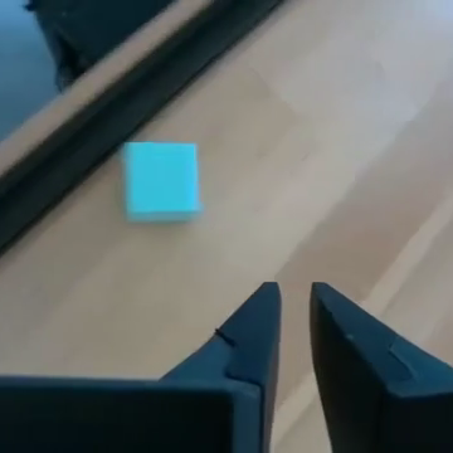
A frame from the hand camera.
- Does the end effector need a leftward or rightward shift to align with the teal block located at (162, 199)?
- Left
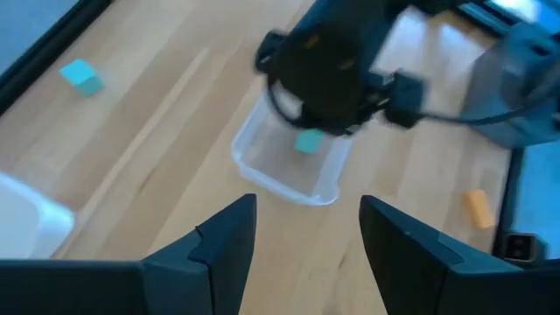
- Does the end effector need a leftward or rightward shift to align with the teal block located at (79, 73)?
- Left
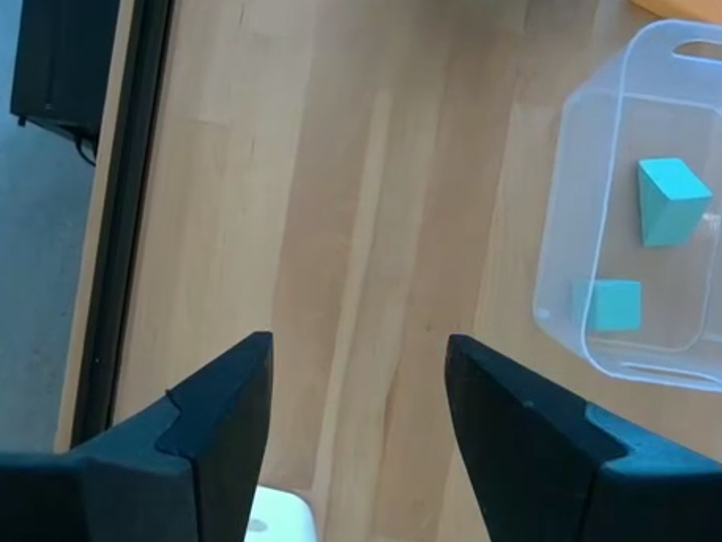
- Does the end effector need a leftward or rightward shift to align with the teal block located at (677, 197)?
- Right
